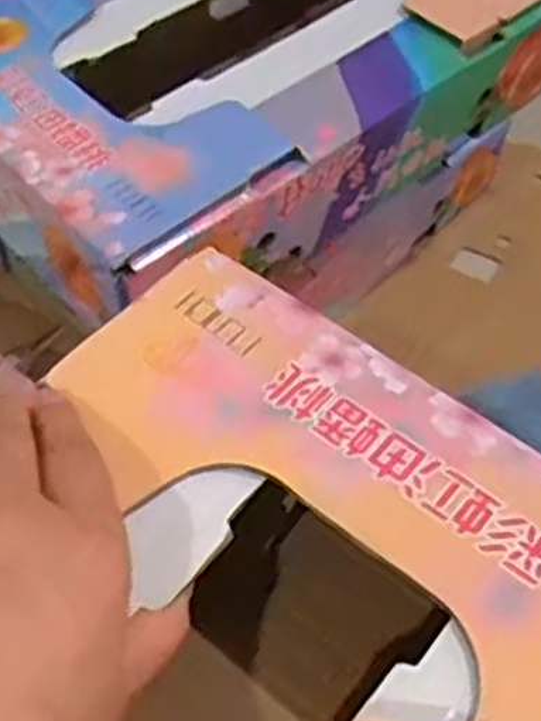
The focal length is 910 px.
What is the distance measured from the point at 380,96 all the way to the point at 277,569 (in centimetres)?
30.1

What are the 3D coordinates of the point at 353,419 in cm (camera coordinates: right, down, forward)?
(3.0, 2.1, 33.0)

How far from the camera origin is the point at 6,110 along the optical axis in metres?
0.517

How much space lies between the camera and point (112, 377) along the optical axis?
13.03 inches

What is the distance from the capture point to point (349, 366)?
1.131 ft

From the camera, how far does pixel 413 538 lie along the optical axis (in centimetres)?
30.2

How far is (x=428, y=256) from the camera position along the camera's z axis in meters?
0.853

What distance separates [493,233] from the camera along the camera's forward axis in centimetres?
87.0

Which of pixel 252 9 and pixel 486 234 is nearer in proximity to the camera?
pixel 252 9

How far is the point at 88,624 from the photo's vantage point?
235 millimetres

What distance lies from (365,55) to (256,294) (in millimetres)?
265

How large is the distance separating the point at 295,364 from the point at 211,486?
60 millimetres

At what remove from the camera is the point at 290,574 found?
0.383 meters

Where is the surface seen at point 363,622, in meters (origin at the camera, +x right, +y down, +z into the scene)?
(0.037, 0.105, 0.370)

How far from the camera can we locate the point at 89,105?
0.524 meters

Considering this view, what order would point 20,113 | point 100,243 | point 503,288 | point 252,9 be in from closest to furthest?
point 100,243 → point 20,113 → point 252,9 → point 503,288

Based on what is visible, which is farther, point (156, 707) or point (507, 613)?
point (156, 707)

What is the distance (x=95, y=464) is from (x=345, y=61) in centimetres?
36.9

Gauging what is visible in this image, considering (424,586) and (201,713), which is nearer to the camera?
(424,586)

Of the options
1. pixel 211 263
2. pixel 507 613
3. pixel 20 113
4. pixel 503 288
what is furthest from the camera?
pixel 503 288

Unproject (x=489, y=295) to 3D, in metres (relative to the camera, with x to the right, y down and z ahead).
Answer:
(0.201, -0.060, 0.849)

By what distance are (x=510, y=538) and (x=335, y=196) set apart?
300mm

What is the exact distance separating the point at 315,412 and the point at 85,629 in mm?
126
